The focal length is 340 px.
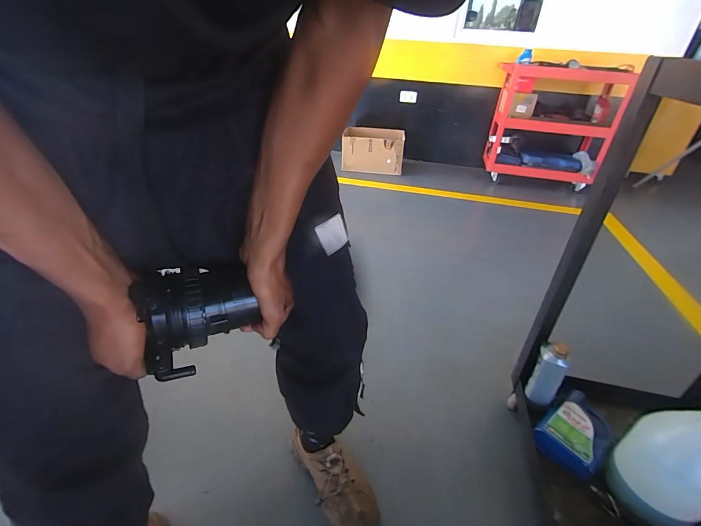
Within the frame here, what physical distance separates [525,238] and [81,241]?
1.860 m

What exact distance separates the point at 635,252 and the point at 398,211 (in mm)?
1408

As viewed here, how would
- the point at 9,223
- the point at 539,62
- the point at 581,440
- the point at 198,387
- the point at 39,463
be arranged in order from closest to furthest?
the point at 9,223, the point at 39,463, the point at 581,440, the point at 198,387, the point at 539,62

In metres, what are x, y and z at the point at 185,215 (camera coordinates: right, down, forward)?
(-0.194, -0.056, 0.407)

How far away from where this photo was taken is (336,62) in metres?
0.313

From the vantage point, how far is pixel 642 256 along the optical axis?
6.098 feet

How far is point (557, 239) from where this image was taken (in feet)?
5.202

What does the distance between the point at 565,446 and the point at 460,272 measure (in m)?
1.301

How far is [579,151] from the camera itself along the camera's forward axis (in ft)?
7.437

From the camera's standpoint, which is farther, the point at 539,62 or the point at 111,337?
the point at 539,62

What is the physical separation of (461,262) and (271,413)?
1486 millimetres

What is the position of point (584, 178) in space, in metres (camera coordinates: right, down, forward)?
(1.448, -0.523, 2.127)

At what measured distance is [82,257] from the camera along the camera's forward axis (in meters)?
0.309

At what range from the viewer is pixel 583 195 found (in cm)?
219.8

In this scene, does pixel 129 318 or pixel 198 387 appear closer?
pixel 129 318

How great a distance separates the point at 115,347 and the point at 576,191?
262.6cm

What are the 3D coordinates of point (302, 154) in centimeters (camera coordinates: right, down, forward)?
(-5.0, -11.3, 35.8)

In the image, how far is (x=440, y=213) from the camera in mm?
2370

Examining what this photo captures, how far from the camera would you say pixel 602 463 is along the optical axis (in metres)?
0.808

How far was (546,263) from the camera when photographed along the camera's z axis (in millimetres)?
1572

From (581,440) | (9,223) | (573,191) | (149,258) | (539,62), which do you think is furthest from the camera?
(573,191)

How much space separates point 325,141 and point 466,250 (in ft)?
6.125

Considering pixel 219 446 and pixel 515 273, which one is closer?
pixel 219 446
